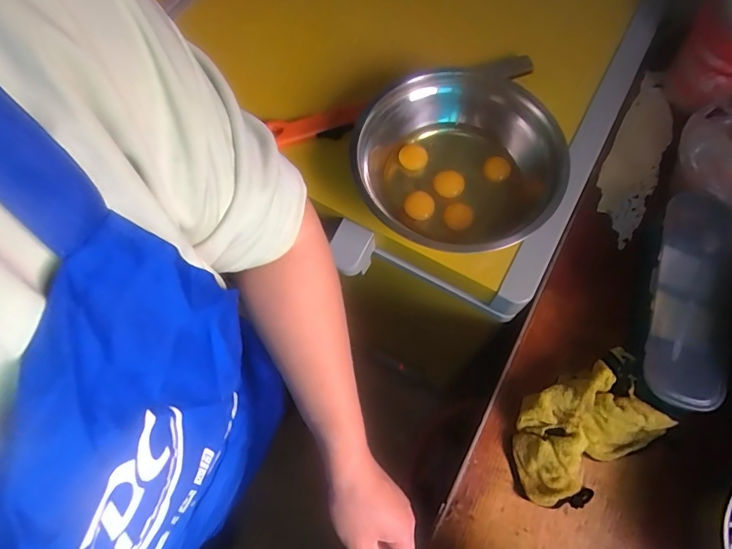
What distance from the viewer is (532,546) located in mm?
485

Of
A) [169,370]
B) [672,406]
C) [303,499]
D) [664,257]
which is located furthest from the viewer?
[303,499]

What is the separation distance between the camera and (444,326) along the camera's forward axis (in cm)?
89.9

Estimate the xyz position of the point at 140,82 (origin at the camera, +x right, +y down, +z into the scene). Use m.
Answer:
(-0.099, -0.085, 0.215)

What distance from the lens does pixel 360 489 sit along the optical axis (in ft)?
1.29

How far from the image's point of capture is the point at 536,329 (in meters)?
0.58

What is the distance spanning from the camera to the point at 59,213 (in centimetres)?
19.4

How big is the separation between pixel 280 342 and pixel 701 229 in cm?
50.2

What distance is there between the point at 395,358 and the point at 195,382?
38.10 inches

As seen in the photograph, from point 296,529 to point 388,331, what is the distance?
22.78 inches

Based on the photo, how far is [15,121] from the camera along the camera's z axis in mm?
177

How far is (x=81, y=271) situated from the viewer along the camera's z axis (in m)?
0.21

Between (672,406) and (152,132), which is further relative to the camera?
(672,406)

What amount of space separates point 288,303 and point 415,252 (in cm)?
23.1

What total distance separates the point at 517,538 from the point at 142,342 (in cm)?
44.7

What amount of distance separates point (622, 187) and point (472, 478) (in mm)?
435

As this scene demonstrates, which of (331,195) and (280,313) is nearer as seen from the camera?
(280,313)

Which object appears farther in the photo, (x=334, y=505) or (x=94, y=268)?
(x=334, y=505)

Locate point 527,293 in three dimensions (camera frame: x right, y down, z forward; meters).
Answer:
(0.186, 0.022, 0.522)

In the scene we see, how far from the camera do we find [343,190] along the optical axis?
59.7 cm

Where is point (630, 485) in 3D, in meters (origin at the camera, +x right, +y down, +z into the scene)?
(0.296, 0.236, 0.499)

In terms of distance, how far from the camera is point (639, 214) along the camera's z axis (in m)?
0.61

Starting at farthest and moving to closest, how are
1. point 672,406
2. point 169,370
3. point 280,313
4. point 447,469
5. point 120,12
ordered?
point 447,469, point 672,406, point 280,313, point 169,370, point 120,12
